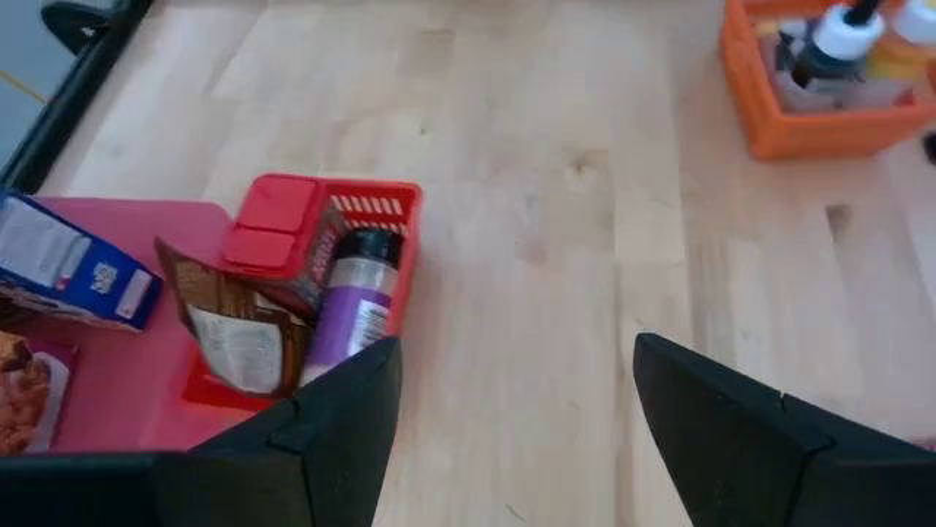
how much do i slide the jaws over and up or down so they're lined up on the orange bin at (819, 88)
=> In its own frame, the gripper should go toward the orange bin at (819, 88) by 8.2 inches to the right and 2.4 inches up.
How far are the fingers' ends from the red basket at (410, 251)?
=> Measured at the fingertips, my distance to the red basket at (410, 251) is 7.0 inches.
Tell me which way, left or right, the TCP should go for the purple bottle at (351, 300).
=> To center on the purple bottle at (351, 300), the arm must translate left.
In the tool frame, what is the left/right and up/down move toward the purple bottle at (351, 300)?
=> Aligning the claw with the purple bottle at (351, 300) in the gripper frame takes 3.2 inches to the left and 2.2 inches down.
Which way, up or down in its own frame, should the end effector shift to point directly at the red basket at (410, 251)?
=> To aim directly at the red basket at (410, 251), the end effector must shift, in its own frame, down.
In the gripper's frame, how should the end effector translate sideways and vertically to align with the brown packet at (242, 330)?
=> The alignment correction needed for the brown packet at (242, 330) in the gripper frame is 5.2 inches to the left and 2.3 inches down.
